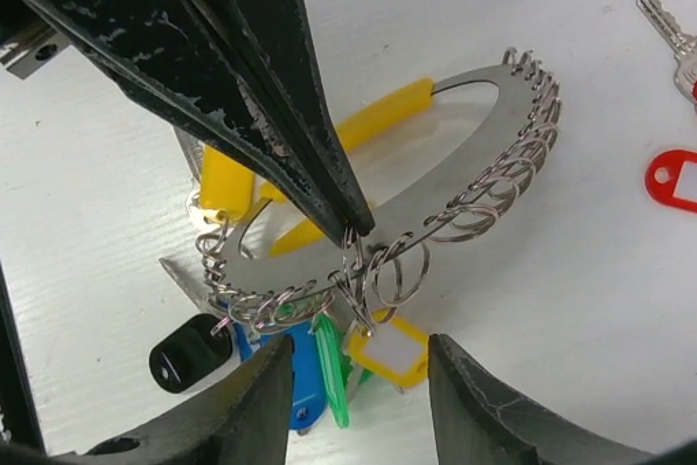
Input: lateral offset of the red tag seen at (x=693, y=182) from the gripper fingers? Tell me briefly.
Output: Roughly 0.128 m right for the red tag seen at (x=693, y=182).
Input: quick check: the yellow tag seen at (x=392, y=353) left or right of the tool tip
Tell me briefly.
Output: Right.
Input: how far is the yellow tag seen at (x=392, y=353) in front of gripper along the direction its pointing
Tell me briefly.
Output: Close to 0.022 m.
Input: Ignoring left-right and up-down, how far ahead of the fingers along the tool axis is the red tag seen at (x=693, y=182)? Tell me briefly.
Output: 0.077 m or so.
